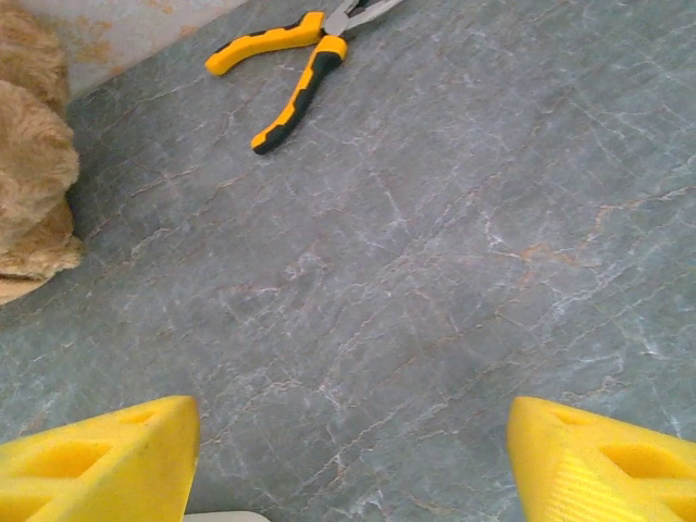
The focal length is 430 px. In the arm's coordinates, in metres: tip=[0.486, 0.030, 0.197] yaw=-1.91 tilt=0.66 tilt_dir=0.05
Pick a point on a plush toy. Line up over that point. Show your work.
Plush toy: pixel (33, 195)
Spot straight below the gripper: (436, 356)
Gap right in the image ≈ -0.213 m
Gap up in the image ≈ 0.093 m
Image right, in the arm's axes = (cos(yaw), sin(yaw)) = (cos(-1.91), sin(-1.91)) = (-0.333, -0.943)
Image up, in the arm's axes = (-sin(yaw), cos(yaw)) = (0.943, -0.333)
Move = gap right · image right + gap up · image up = -0.213 · (-0.333, -0.943) + 0.093 · (0.943, -0.333) = (0.159, 0.170) m
Goal = tip + move = (0.486, 0.030) + (0.159, 0.170) = (0.645, 0.200) m
Distance to move = √(0.159² + 0.170²) = 0.233 m
Lined up before the move (within 0.02 m)? 0.233 ≥ 0.02, so no
